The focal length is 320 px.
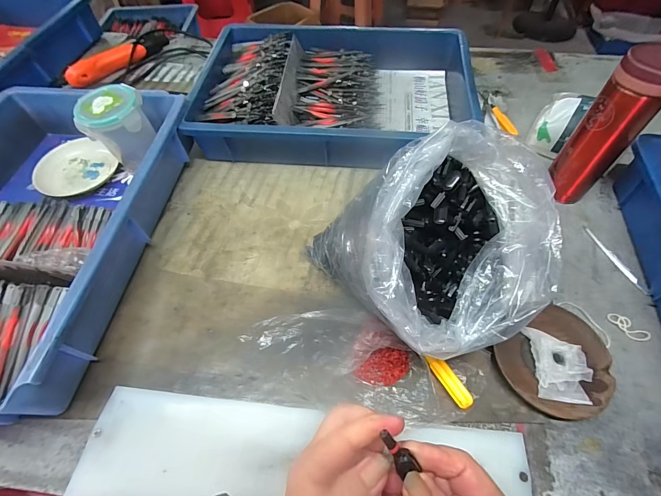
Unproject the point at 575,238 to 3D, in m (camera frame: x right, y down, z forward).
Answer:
(0.332, -0.013, 0.429)

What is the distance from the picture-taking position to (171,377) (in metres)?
0.349

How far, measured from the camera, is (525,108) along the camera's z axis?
1.876ft

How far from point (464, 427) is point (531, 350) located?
0.359 ft

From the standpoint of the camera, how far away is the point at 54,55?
0.638 meters

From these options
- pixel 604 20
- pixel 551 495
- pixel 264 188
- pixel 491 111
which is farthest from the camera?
pixel 604 20

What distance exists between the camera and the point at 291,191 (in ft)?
1.595

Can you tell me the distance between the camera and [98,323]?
363mm

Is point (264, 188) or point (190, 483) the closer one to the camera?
point (190, 483)

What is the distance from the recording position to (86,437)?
1.040ft

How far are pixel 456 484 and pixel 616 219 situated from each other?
441mm

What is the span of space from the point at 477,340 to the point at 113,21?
1.364 meters

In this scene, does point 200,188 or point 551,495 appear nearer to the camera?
point 551,495

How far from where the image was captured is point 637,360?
339mm

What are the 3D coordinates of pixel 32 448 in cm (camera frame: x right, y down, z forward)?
(-28.6, 19.3, 31.5)

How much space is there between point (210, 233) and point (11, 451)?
0.289 meters

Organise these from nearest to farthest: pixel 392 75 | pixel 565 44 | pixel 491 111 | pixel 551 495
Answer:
pixel 551 495 < pixel 491 111 < pixel 392 75 < pixel 565 44

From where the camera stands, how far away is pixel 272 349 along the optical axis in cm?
30.3

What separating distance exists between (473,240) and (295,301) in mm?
212

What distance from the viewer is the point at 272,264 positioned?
16.46 inches

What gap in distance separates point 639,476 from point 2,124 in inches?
34.29

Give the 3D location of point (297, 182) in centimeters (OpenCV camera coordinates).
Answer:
(-5.0, -9.9, 49.5)

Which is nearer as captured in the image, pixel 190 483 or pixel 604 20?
pixel 190 483
